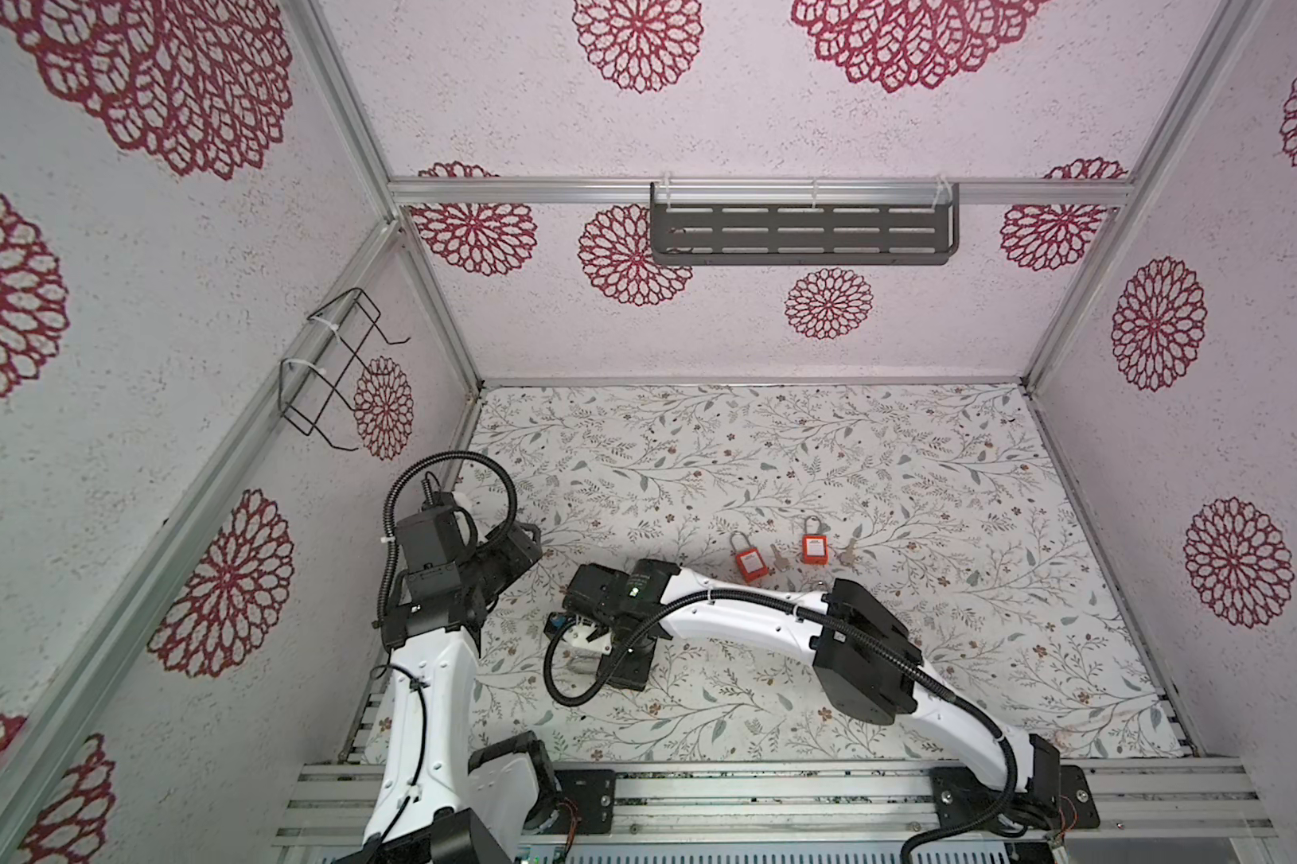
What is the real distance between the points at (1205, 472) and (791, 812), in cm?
74.7
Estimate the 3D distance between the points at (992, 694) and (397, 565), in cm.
79.6
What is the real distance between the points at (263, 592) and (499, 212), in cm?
64.7
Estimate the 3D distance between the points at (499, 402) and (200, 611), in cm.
63.3
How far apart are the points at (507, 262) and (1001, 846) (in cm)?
114.6
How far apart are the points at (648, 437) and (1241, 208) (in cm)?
95.7
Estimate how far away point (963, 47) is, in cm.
80.5
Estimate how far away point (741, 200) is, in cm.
93.3
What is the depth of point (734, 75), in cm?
82.5
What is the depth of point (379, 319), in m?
0.870
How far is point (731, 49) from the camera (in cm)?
80.3
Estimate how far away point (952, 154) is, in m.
0.920
